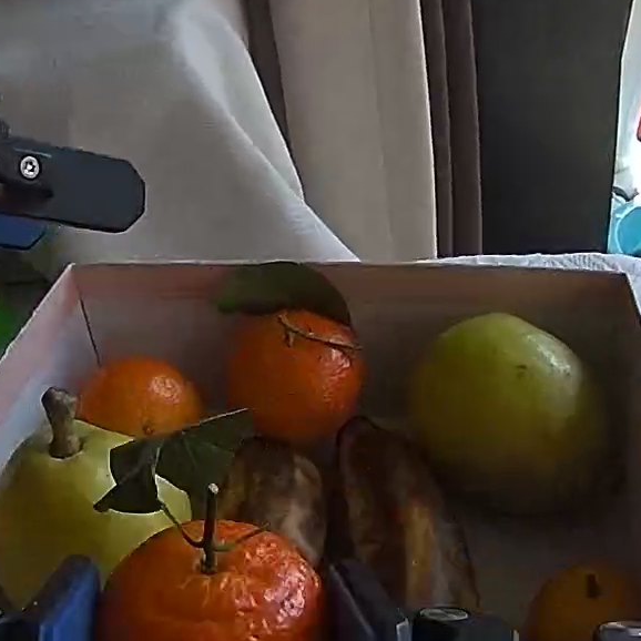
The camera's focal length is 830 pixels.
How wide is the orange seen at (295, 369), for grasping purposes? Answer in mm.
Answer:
43 millimeters.
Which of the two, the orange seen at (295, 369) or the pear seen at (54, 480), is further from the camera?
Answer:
The orange.
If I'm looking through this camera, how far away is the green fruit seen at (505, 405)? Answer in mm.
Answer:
224 millimeters.
